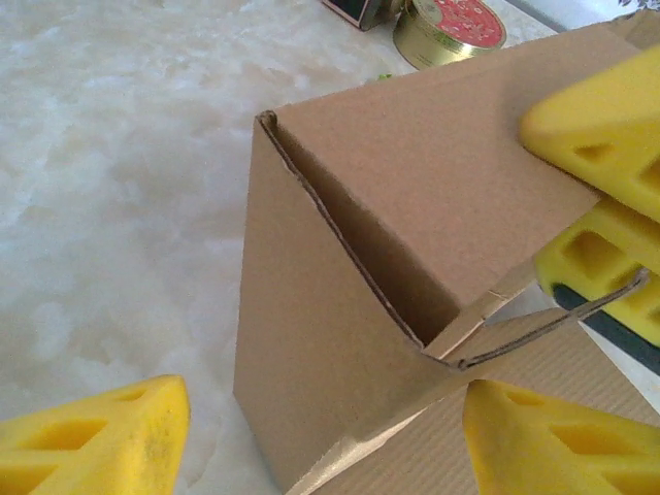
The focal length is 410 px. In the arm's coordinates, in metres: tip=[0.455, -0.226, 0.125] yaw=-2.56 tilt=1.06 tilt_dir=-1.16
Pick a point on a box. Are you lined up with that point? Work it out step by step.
Box: pixel (321, 310)
Going straight down, the gripper lands at: (326, 398)
Offset right in the image ≈ -0.009 m
Offset up in the image ≈ 0.010 m
Image right, in the arm's axes = (cos(yaw), sin(yaw)) = (cos(-2.56), sin(-2.56)) = (-0.836, -0.549)
Image up, in the arm's axes = (-sin(yaw), cos(yaw)) = (0.549, -0.836)
Move = offset right * image right + offset up * image up = -0.009 * (-0.836, -0.549) + 0.010 * (0.549, -0.836) = (0.013, -0.003) m
New position = tip + move = (0.455, -0.226) + (0.013, -0.003) = (0.468, -0.229) m
Distance to move = sqrt(0.013^2 + (-0.003)^2) = 0.013 m
Lined up (within 0.02 m)? 0.013 < 0.02, so yes
